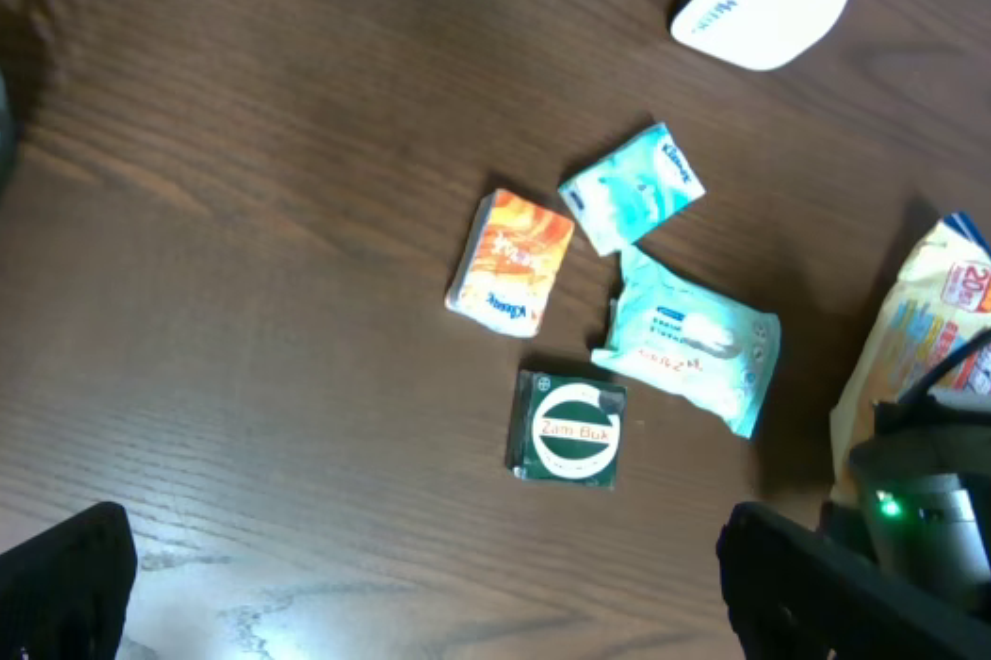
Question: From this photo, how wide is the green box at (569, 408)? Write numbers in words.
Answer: seven centimetres

